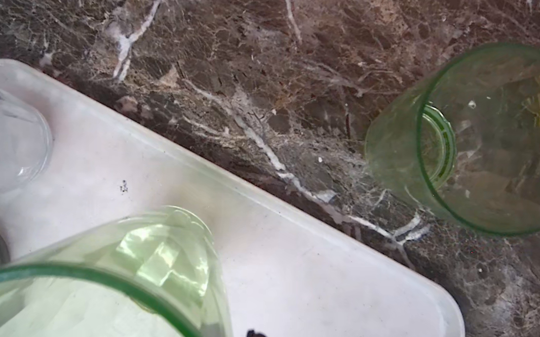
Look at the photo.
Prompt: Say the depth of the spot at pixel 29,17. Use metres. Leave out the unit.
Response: 0.224

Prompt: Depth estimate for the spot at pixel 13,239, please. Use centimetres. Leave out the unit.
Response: 22.1

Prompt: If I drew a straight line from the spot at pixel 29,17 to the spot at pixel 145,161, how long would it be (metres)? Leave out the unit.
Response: 0.131

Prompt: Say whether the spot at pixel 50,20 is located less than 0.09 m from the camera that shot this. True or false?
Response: false

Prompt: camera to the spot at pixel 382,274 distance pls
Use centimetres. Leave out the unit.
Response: 25.5

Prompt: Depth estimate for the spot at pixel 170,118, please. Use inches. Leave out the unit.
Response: 9.4

